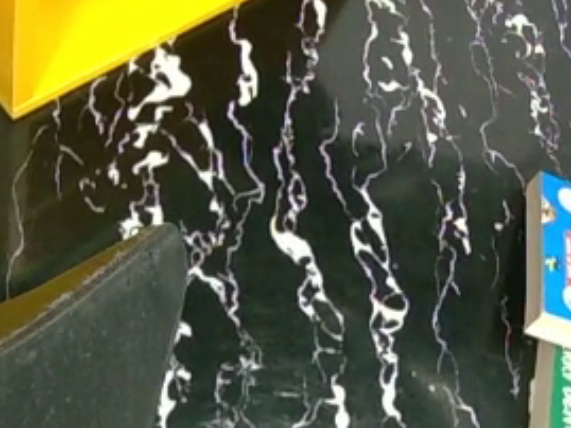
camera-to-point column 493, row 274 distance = 58.0 cm.
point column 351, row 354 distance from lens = 53.2 cm.
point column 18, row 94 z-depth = 50.3 cm.
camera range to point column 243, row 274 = 53.2 cm.
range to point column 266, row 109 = 57.9 cm.
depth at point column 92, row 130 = 54.0 cm.
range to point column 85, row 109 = 54.4 cm.
